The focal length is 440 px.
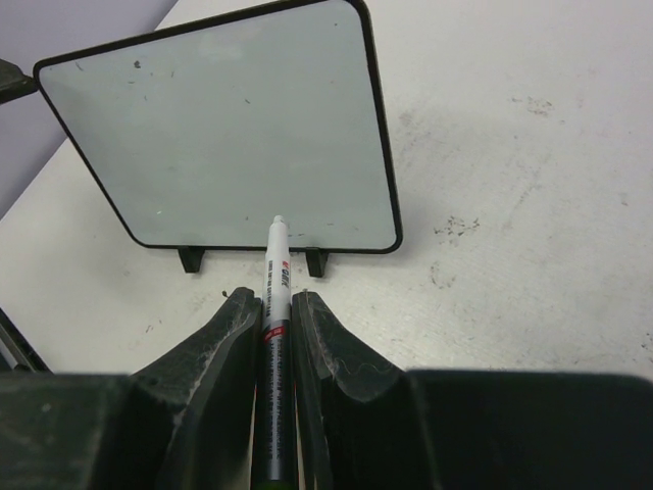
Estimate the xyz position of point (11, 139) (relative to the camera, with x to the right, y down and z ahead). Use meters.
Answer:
(-0.469, -0.158, 0.614)

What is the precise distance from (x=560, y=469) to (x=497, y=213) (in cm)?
39.5

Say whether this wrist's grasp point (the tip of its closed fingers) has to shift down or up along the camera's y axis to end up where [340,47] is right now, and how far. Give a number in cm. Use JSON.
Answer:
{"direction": "up", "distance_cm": 14.3}

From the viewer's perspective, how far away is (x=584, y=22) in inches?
17.92

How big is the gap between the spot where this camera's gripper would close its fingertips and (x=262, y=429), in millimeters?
53

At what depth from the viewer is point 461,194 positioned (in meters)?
0.417

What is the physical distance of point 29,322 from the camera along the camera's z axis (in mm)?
521

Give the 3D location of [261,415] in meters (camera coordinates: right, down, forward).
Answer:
(-0.015, 0.040, 0.104)

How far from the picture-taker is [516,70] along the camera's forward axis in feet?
1.495

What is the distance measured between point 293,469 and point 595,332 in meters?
0.319

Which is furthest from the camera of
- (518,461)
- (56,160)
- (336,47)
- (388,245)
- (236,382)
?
(56,160)

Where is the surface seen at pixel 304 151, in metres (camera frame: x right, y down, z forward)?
(-0.018, -0.072, 0.342)

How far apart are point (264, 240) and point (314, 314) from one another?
0.316 metres

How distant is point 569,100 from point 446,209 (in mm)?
152

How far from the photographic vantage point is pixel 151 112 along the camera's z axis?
0.354m

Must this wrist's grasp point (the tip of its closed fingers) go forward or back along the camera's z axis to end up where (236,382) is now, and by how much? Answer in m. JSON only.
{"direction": "back", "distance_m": 0.076}

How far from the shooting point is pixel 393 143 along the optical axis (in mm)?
463

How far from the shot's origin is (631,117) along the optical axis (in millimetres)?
401

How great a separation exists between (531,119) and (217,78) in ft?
0.953

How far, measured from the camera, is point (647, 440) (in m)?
0.032

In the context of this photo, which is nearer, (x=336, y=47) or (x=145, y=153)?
(x=336, y=47)

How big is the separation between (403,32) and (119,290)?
446 millimetres

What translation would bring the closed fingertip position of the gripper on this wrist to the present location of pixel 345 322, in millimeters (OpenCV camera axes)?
(33, 50, 249)

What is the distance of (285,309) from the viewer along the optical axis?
13.7 centimetres

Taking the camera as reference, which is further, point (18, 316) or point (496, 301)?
point (18, 316)

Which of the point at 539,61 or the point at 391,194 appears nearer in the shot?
the point at 391,194

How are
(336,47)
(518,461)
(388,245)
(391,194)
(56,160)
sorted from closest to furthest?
(518,461) → (336,47) → (391,194) → (388,245) → (56,160)
